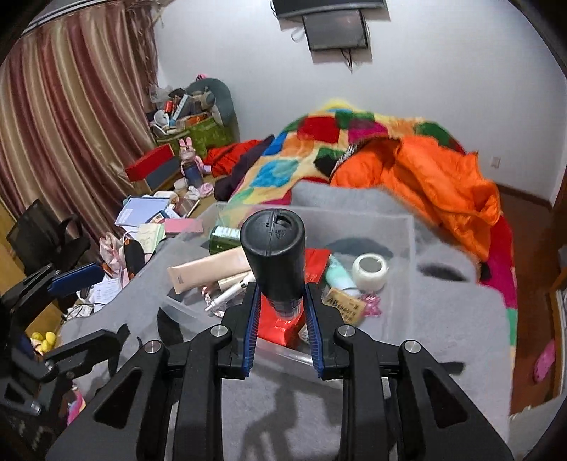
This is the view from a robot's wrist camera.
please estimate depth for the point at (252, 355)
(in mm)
76 mm
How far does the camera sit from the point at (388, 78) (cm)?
105.3 cm
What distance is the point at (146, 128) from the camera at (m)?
1.556 m
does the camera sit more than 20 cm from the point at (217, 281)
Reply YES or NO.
YES
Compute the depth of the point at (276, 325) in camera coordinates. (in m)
0.180 m
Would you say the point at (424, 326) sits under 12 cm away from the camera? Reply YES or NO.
NO
